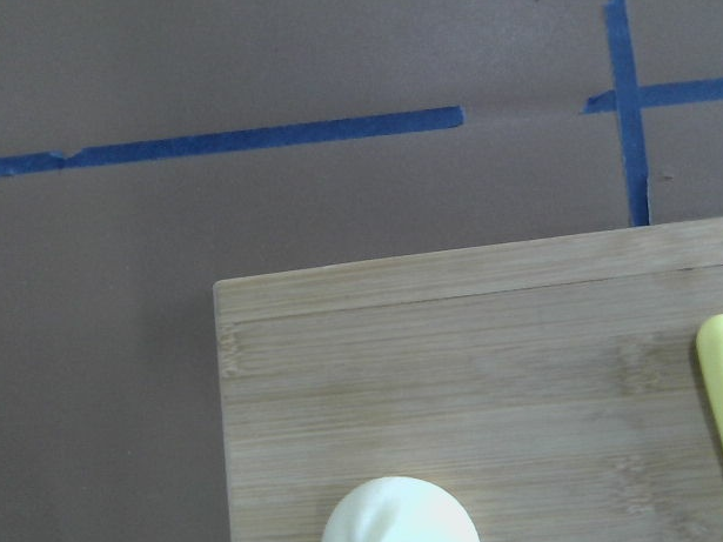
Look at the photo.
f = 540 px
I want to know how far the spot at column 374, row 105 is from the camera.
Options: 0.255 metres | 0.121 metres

0.255 metres

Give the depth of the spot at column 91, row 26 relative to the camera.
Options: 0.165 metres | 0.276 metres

0.276 metres

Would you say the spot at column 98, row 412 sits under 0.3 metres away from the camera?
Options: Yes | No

Yes

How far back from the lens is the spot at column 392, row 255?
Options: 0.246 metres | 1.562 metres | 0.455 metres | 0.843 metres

0.246 metres

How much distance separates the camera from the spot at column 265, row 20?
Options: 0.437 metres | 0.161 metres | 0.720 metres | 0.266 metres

0.266 metres

